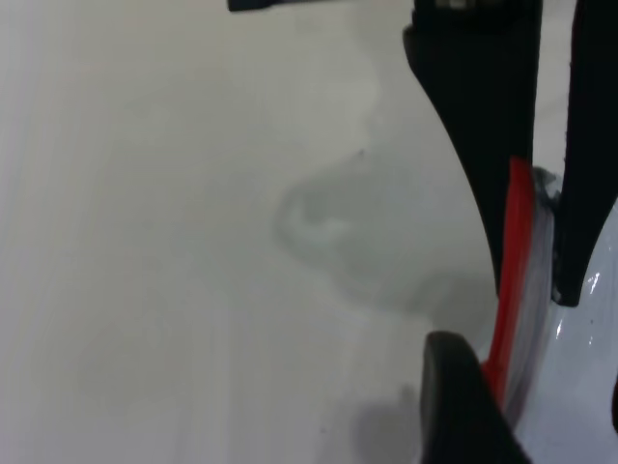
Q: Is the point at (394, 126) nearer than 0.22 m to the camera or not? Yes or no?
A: No
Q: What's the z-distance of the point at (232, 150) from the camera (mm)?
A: 322 mm
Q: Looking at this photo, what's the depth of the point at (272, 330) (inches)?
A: 11.2 in
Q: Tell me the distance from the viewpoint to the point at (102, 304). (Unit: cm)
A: 30.6 cm
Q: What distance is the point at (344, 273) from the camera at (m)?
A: 0.287 m
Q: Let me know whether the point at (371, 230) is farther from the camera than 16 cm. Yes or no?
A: Yes
